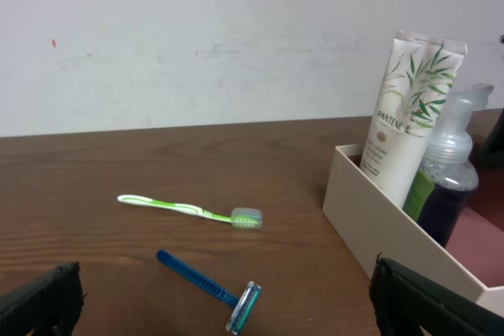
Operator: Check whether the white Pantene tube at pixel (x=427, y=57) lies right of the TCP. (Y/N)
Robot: Y
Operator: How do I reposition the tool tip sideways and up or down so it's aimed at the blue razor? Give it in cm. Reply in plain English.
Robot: 2.1cm to the right and 14.5cm down.
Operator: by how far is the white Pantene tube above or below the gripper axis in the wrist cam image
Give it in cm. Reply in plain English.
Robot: Jog 4.7cm up.
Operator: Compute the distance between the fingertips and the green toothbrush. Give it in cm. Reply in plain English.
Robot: About 26.3cm.
